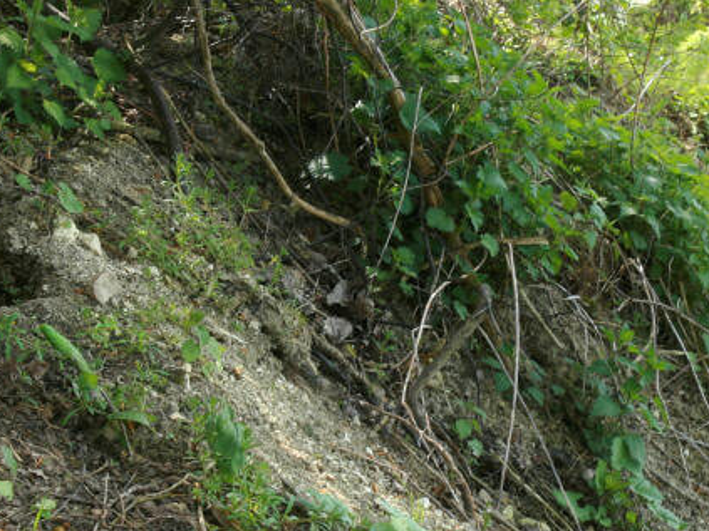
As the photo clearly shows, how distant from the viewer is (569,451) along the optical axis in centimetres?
458

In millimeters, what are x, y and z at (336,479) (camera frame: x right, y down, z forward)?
(-58, 685, 3480)

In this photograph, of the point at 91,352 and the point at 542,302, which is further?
the point at 542,302

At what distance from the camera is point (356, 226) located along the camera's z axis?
15.2 feet

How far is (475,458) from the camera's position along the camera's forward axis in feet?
14.1

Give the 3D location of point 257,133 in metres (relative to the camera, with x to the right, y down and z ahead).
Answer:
(-0.40, -0.55, 4.75)

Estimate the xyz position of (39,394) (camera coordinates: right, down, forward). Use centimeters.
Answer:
(-87, 36, 310)

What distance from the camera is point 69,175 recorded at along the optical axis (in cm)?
387

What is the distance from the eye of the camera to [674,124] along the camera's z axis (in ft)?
30.7

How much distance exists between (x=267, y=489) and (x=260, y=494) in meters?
0.05

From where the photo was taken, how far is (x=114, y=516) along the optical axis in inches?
111

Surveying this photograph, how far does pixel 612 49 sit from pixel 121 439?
170 inches

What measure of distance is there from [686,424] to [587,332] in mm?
717

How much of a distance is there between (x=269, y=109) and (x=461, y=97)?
83 centimetres

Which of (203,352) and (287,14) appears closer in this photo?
(203,352)

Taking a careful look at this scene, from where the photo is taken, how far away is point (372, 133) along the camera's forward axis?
4.71 m

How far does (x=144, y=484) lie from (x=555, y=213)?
2396 millimetres

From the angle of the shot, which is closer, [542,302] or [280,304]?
[280,304]

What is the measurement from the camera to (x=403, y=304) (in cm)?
463

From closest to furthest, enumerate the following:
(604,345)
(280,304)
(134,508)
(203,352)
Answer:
(134,508) → (203,352) → (280,304) → (604,345)

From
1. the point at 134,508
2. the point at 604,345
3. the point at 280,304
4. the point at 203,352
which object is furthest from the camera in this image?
the point at 604,345

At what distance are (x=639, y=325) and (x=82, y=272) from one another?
281cm

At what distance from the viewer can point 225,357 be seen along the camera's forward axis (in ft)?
11.9
